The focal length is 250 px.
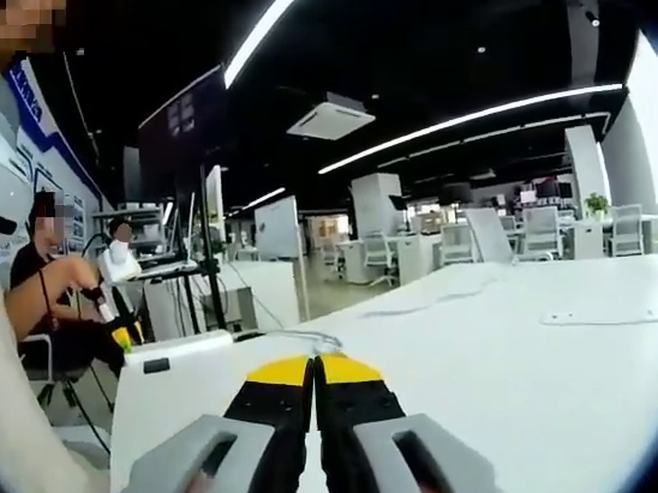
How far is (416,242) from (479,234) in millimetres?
2350

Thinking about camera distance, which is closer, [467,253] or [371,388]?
[371,388]

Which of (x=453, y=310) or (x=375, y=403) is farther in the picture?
(x=453, y=310)

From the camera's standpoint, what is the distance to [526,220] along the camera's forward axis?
2.204 metres

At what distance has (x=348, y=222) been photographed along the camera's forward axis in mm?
5097

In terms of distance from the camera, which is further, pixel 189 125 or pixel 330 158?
pixel 330 158

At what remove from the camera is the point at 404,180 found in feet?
17.662

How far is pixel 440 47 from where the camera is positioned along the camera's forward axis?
1899 millimetres

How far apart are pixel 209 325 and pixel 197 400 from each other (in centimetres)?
159.6

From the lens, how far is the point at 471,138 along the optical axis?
409.6 centimetres

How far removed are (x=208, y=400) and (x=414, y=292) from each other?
58.9 cm

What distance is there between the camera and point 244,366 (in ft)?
1.127

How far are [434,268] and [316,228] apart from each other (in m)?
2.431

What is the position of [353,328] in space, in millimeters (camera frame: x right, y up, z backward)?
(50, -161, -479)

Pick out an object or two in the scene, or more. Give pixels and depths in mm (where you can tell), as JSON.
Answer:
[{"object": "white table", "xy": [507, 356], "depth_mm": 256}, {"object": "seated person", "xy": [63, 298]}, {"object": "white strip-like bar", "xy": [190, 346], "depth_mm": 392}]

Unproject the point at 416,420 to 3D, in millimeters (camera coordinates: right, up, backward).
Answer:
(25, -48, -55)

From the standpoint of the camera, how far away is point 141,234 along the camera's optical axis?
12.039 ft

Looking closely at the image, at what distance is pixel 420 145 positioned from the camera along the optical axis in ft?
15.235
